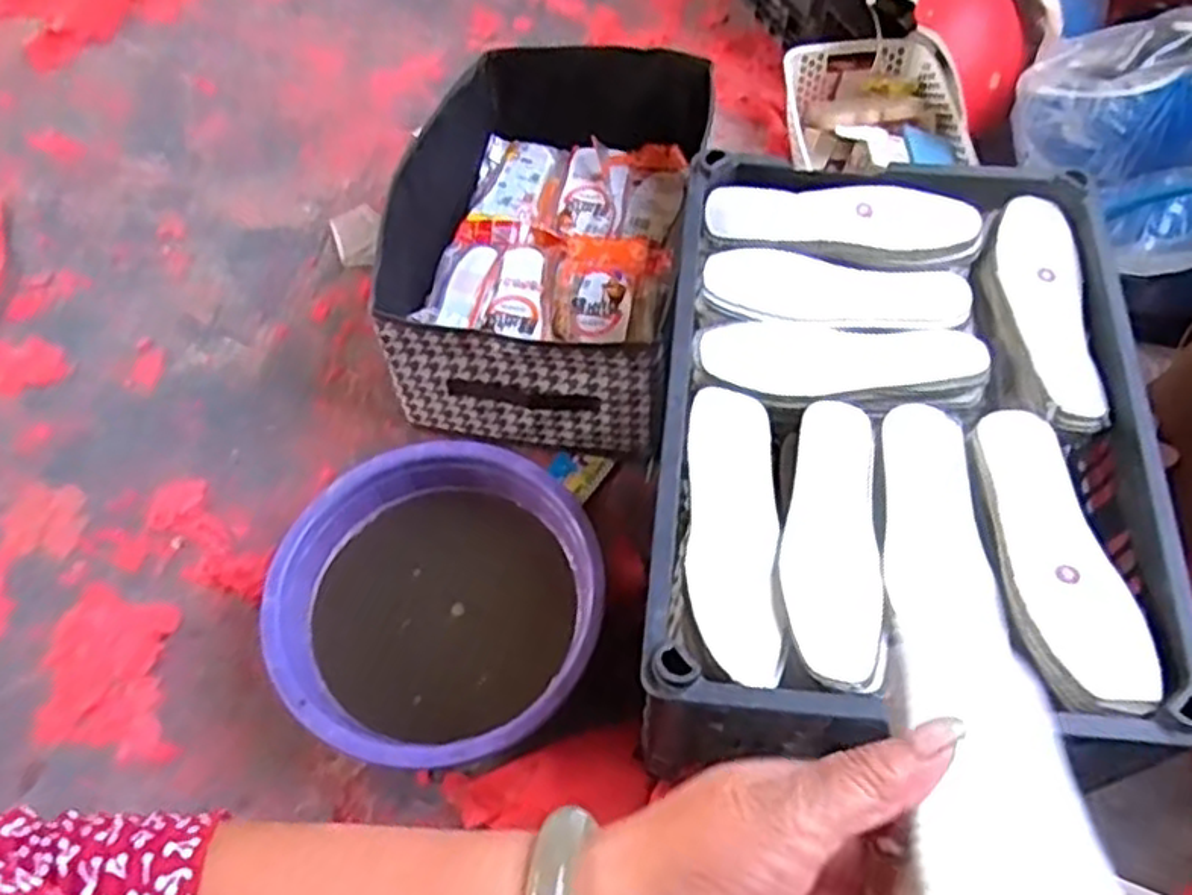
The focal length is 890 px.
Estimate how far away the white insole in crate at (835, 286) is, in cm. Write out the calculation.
Edge pixels: (701, 277), (972, 306)
Actual span ≈ 23.0 cm
Span in pixels = sqrt((972 - 701)^2 + (306 - 277)^2) = 273 px
Depth = focal length * actual span / span in pixels = 890 * 23.0 / 273 = 75.0 cm
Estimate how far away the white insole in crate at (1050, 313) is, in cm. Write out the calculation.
Edge pixels: (1023, 195), (1068, 427)
Actual span ≈ 18.9 cm
Span in pixels = sqrt((1068 - 1023)^2 + (427 - 195)^2) = 236 px
Depth = focal length * actual span / span in pixels = 890 * 18.9 / 236 = 71.3 cm
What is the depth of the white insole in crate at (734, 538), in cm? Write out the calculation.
Edge pixels: (723, 387), (734, 682)
Actual span ≈ 20.9 cm
Span in pixels = sqrt((734 - 723)^2 + (682 - 387)^2) = 295 px
Depth = focal length * actual span / span in pixels = 890 * 20.9 / 295 = 63.1 cm
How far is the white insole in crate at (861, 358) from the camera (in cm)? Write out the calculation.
Edge pixels: (696, 358), (991, 371)
Actual span ≈ 23.5 cm
Span in pixels = sqrt((991 - 696)^2 + (371 - 358)^2) = 295 px
Depth = focal length * actual span / span in pixels = 890 * 23.5 / 295 = 70.9 cm
